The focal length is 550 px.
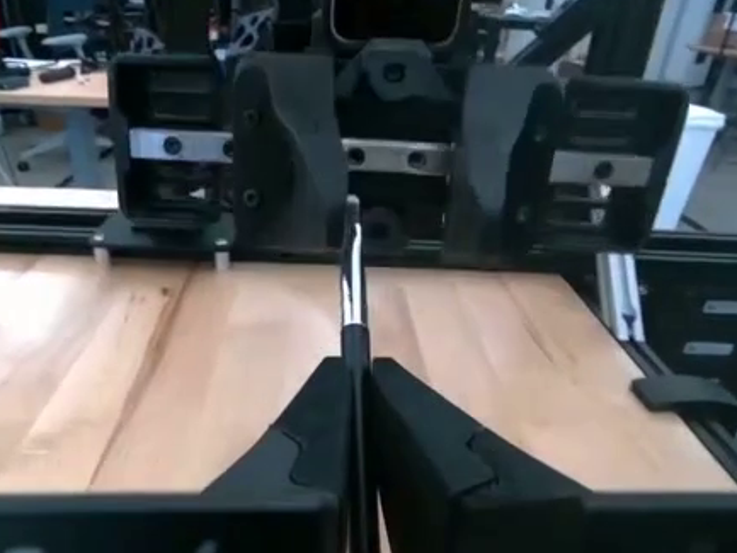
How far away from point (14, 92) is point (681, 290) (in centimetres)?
172.6

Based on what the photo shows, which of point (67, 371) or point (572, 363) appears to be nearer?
point (67, 371)

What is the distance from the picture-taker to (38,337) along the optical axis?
1.190 ft

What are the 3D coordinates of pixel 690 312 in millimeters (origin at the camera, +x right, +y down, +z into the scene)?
(292, 33, 533)

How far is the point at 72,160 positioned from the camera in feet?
6.292

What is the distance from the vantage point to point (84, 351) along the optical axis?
13.93 inches

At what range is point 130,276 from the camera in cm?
45.3

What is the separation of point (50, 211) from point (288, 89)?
461 millimetres

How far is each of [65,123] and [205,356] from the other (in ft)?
6.138

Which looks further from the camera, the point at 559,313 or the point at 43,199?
the point at 43,199

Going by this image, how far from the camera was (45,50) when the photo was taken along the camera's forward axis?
3.151 m

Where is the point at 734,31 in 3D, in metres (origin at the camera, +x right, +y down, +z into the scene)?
(2.545, -1.712, 4.160)

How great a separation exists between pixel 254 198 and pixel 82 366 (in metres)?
0.241

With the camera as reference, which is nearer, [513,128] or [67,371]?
[513,128]

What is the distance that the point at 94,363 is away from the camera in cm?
34.4

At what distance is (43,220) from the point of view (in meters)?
0.505

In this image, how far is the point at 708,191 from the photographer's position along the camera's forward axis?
3499 millimetres

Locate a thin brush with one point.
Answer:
(353,296)
